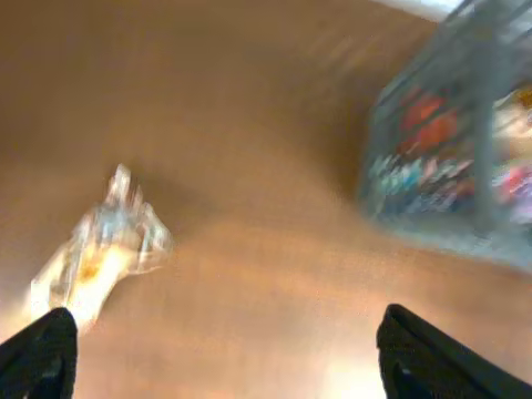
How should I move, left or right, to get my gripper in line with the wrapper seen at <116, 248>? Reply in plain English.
Relative to the gripper, the wrapper seen at <116, 248> is on the left.
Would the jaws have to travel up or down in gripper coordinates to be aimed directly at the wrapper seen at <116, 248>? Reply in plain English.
In the tool frame, pointing straight at the wrapper seen at <116, 248> requires the gripper to move down.
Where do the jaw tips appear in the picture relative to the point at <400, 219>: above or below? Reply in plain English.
In the picture, the jaw tips are below the point at <400, 219>.
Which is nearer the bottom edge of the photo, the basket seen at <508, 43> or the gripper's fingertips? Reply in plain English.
The gripper's fingertips are nearer the bottom of the photo than the basket seen at <508, 43>.
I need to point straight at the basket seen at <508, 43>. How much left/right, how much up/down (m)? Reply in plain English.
Getting the TCP in line with the basket takes 0.190 m to the right and 0.061 m up.
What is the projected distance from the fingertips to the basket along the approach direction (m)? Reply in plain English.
For the fingertips to be even with the basket, the arm must advance 0.209 m.
